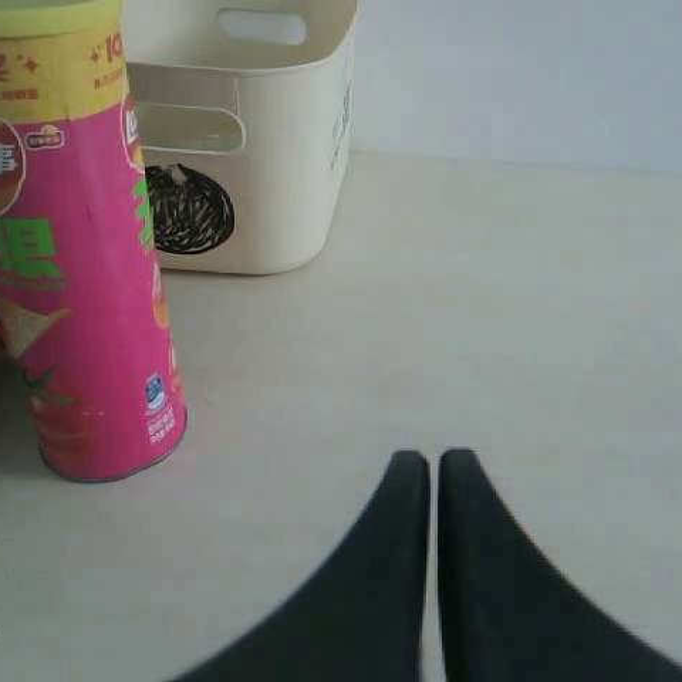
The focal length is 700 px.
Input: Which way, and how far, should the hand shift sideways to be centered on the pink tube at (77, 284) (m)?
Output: 0.136 m left.
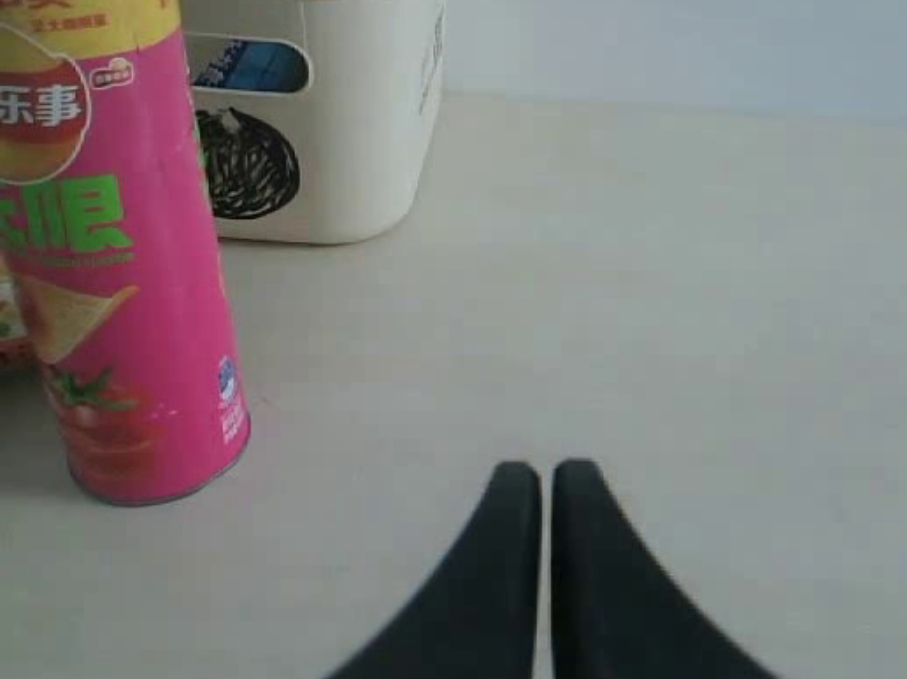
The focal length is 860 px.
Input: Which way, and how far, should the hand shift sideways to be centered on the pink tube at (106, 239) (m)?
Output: 0.133 m left.
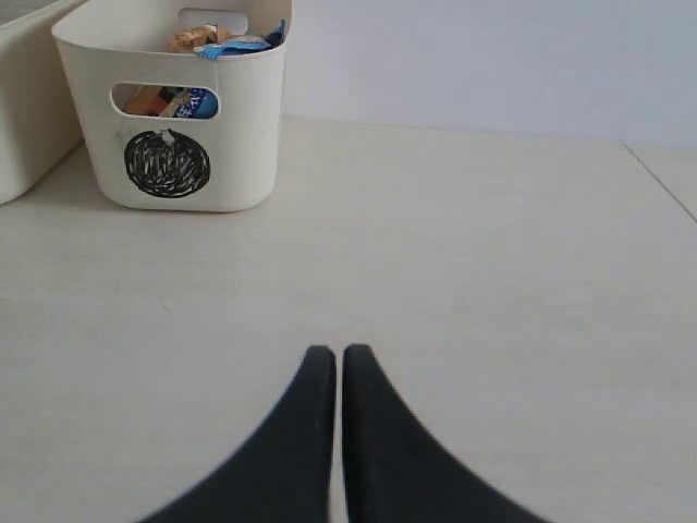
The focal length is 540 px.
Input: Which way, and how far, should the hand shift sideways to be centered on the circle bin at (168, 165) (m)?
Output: 0.141 m left.
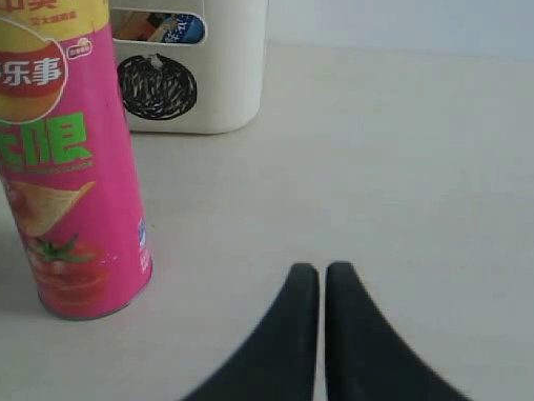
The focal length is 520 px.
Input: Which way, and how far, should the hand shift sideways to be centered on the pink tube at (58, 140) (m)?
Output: 0.123 m left.
